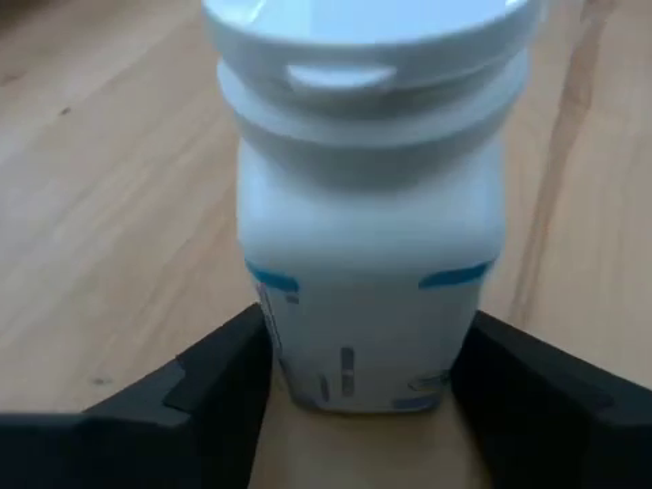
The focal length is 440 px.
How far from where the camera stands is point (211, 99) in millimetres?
174

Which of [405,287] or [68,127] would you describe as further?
[68,127]

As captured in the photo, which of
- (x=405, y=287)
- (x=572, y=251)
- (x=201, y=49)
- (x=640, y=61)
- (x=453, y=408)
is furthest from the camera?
(x=201, y=49)

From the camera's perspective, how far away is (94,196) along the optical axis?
0.471 ft

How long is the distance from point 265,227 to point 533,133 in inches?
4.95

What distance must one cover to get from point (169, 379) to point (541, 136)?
14.0 cm

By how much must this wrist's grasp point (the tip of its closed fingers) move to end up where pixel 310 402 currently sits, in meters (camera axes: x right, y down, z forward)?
(-0.010, 0.014, -0.015)

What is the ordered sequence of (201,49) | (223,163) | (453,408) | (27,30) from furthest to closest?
(27,30), (201,49), (223,163), (453,408)

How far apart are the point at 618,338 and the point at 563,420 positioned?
55 mm

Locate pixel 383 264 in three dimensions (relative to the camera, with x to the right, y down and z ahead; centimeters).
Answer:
(0.8, 0.3, 5.9)

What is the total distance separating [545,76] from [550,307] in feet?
0.346

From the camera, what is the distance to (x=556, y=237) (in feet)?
0.405

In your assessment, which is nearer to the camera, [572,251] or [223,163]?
[572,251]

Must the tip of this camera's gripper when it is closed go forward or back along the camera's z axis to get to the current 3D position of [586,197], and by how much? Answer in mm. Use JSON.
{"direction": "forward", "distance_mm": 22}

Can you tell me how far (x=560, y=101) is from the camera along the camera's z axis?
0.530 feet

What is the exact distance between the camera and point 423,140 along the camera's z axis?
51mm

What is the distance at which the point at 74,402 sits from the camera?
0.330 feet

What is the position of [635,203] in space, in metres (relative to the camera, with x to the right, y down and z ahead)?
(0.090, -0.012, 0.130)

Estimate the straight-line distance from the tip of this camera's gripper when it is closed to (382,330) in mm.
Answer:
40

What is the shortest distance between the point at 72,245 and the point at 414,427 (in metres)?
0.110

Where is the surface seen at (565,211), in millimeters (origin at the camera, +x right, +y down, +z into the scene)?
(70, -10, 129)

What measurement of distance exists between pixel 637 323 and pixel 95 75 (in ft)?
0.714

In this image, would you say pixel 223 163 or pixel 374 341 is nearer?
pixel 374 341

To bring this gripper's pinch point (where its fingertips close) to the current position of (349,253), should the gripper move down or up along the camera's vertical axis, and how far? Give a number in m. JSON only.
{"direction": "up", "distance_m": 0.019}

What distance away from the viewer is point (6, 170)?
0.507 feet

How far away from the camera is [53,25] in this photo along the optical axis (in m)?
0.226

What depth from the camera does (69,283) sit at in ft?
0.401
